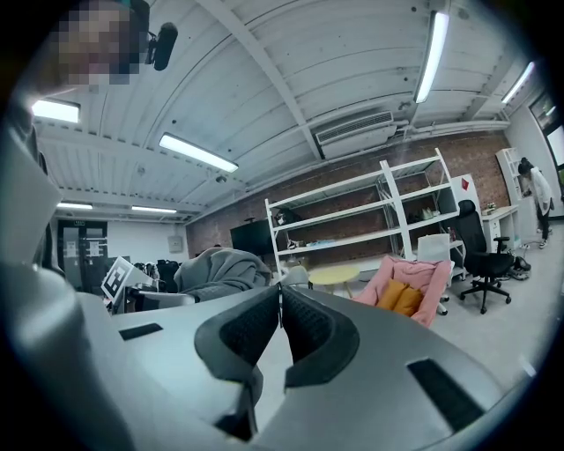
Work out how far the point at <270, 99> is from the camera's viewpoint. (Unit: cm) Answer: 129.6cm.
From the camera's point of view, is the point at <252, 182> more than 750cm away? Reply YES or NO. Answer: NO.
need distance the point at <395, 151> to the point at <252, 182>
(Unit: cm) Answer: 332.3cm.
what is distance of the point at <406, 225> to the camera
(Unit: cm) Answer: 138.7cm.
